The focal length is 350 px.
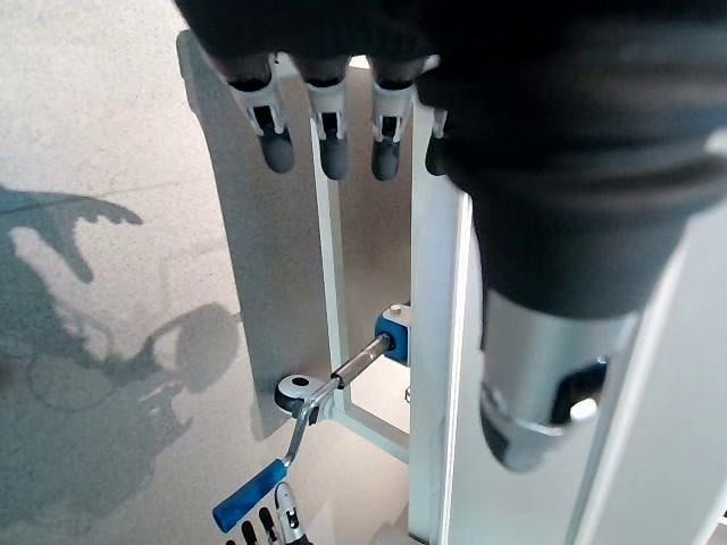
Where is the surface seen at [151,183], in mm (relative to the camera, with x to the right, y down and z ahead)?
(-336, -166, 546)

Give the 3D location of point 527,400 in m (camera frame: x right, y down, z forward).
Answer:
(0.036, 0.025, 0.082)

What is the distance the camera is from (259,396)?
84.6 cm

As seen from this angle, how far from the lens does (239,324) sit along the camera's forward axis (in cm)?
74.3

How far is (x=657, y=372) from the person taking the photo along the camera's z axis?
0.237 m

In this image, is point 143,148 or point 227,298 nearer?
point 143,148

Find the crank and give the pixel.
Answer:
[333, 382]

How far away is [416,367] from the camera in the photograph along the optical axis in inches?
15.64

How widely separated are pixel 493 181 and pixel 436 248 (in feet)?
0.854

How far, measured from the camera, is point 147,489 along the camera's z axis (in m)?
0.672

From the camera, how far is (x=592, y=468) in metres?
0.283

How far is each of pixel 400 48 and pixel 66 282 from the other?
604 mm

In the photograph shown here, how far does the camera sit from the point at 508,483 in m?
0.337

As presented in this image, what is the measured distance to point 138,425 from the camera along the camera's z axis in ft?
2.053

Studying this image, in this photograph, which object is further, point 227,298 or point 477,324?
point 227,298

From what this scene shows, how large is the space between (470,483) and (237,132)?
2.121 ft

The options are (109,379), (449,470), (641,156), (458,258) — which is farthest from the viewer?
(109,379)

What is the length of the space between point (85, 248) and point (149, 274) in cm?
9.4
